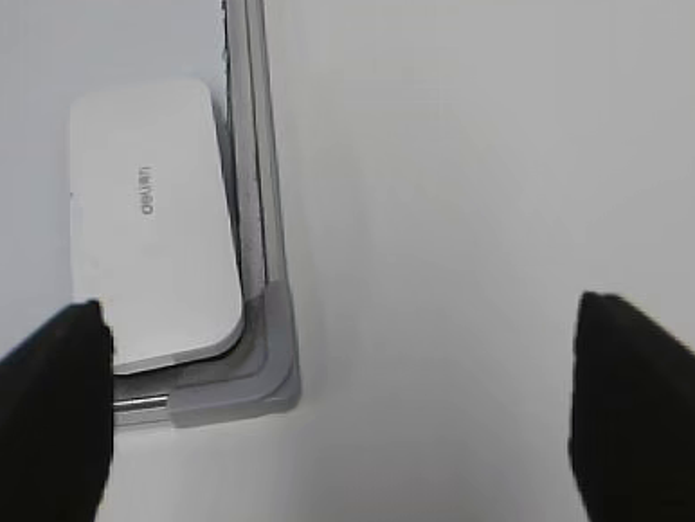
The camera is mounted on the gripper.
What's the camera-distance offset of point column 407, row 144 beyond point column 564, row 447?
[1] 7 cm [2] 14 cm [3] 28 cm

[1]

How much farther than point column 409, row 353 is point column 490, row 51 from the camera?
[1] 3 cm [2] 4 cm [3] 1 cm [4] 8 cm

[4]

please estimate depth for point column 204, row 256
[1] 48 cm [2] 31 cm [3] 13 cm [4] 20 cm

[2]

